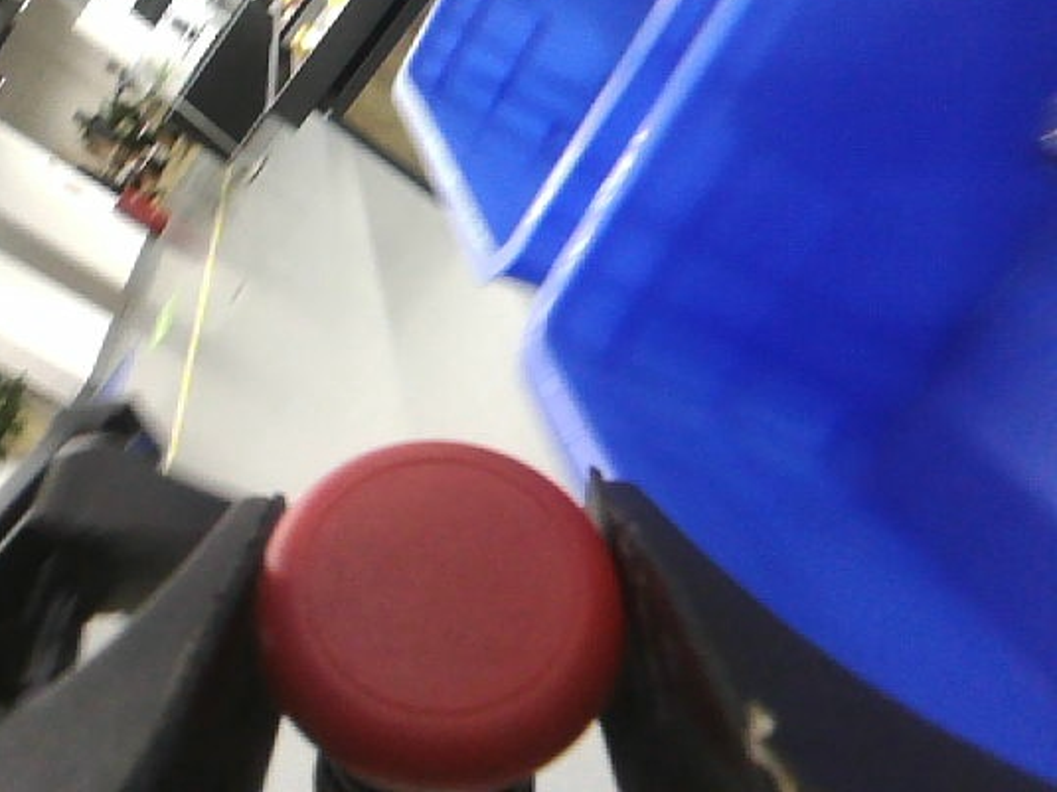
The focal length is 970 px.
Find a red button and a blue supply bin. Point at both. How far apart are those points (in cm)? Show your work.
Red button: at (439, 605), depth ≈ 9.2 cm
Blue supply bin: at (795, 322), depth ≈ 37.8 cm
Offset across the image ≈ 14.5 cm
Depth offset = 37.8 - 9.2 = 28.6 cm
Total distance = √(offset across the image² + depth offset²) = √(14.5² + 28.6²) = 32.1 cm
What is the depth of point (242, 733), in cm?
9.1
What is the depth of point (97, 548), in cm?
17.4
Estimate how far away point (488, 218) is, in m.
0.497
